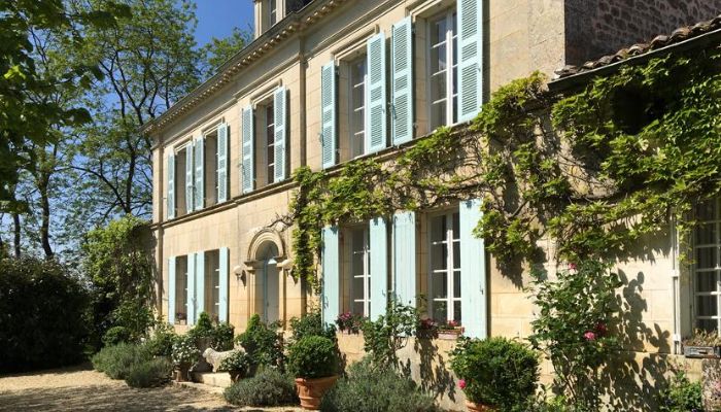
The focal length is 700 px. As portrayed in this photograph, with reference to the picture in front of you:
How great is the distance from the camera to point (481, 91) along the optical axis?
311 inches

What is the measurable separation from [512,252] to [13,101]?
5.19 m

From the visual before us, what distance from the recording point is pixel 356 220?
33.2ft

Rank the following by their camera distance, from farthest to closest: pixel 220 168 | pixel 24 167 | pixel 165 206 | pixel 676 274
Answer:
pixel 165 206 > pixel 220 168 > pixel 24 167 > pixel 676 274

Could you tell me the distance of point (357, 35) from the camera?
10.3 m

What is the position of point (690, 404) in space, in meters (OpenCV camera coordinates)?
(2.59, 1.56, 5.47)

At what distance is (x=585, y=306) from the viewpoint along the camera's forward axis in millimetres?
6332

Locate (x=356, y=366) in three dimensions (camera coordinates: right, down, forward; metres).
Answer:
(-0.05, 2.07, 9.01)

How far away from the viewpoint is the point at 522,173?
24.2 ft

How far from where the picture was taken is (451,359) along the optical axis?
24.9ft

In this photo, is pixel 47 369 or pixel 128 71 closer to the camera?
pixel 47 369

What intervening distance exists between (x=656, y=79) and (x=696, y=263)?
1.63 m

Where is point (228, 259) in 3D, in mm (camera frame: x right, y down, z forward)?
(-2716, 1088, 14289)

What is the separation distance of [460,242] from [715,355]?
314cm

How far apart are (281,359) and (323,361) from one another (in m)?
2.05

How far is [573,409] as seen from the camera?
20.9 ft

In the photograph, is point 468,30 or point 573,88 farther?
point 468,30

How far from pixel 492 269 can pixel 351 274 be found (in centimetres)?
322

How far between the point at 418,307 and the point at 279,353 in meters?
3.23

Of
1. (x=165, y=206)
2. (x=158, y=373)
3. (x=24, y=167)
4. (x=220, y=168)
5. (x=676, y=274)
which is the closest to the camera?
(x=676, y=274)

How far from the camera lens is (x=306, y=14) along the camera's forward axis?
11.4 m

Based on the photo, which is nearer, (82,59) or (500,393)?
(500,393)

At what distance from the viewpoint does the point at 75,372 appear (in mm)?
15492
